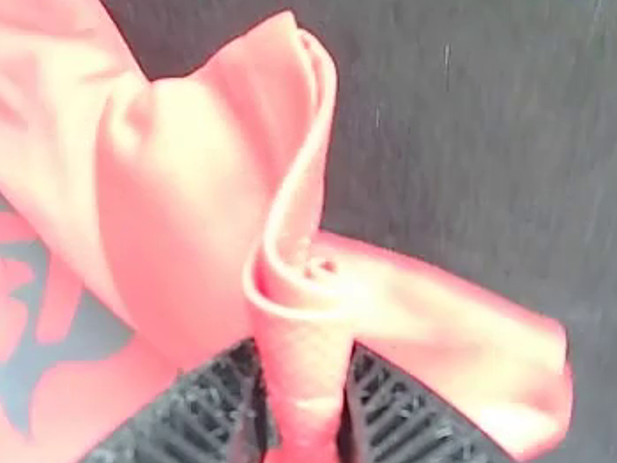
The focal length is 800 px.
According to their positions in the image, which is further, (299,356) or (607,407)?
(607,407)

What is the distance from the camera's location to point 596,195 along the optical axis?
261 mm

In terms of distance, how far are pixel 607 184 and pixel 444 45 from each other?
70mm

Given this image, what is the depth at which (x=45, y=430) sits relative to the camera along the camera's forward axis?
0.240 m

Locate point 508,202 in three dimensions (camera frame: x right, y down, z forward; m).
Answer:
(0.065, -0.010, 0.261)

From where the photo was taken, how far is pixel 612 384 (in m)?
0.271

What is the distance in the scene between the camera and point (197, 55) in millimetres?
252

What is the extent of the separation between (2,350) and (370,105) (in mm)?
133

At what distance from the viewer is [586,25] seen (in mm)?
253

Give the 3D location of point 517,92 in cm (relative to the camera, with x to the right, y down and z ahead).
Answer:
(6.7, -4.5, 25.6)

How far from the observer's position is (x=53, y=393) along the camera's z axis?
0.236 metres

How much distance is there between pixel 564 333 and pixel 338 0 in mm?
132

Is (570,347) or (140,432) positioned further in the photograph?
(570,347)

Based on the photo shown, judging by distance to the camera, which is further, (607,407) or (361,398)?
(607,407)

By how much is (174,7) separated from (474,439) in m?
0.187

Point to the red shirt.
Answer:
(182,181)

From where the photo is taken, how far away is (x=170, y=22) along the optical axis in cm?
25.1

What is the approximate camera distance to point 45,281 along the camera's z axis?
22.8 cm
